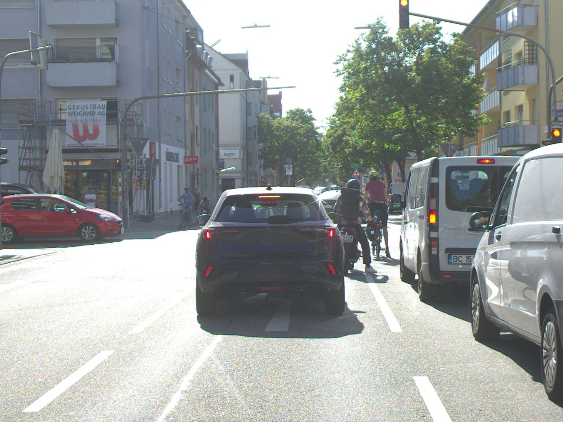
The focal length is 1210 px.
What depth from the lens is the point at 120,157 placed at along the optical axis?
56.8 m

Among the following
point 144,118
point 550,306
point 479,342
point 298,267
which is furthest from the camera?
point 144,118

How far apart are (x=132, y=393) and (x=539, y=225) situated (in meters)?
3.46

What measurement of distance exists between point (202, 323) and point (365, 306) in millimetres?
2632

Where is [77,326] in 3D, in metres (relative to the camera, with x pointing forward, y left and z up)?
(13.47, 2.27, -1.29)

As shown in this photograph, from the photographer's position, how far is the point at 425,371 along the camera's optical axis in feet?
33.1

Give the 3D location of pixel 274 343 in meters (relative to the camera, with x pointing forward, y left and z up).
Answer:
(11.72, 0.07, -1.28)

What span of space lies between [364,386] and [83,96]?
1929 inches

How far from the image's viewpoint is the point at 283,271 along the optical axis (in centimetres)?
1390

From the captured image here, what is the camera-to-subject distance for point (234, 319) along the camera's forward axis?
13.9 meters

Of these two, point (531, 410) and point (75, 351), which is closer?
point (531, 410)

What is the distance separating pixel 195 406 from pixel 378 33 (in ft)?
190

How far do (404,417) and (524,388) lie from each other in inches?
63.0

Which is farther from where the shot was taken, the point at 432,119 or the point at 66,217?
the point at 432,119

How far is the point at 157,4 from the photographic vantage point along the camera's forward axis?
2271 inches

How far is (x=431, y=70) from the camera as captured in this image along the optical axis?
2509 inches

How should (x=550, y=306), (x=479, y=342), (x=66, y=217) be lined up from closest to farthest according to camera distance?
1. (x=550, y=306)
2. (x=479, y=342)
3. (x=66, y=217)

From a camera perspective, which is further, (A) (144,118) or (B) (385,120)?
(B) (385,120)

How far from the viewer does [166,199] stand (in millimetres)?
61076

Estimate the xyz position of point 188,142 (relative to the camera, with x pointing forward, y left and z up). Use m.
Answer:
(69.15, 5.31, 3.88)

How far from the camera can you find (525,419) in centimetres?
805

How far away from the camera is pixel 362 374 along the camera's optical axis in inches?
389

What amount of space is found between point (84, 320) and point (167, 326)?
1348 millimetres
